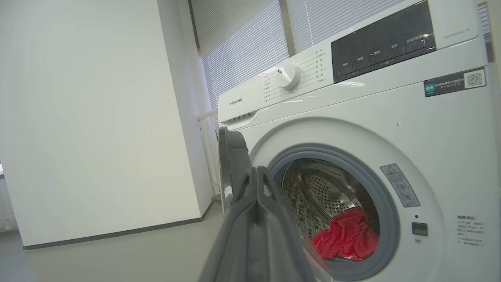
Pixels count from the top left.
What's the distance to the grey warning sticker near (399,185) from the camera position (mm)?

Around 315 millimeters.

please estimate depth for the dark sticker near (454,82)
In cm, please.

I'd estimate 24 centimeters.

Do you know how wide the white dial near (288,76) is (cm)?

Probably around 6 centimeters.

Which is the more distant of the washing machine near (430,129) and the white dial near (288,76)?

That's the white dial.

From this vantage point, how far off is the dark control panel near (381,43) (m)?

About 0.30 meters from the camera.

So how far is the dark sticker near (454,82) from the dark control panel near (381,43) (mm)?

Roughly 118 millimeters.

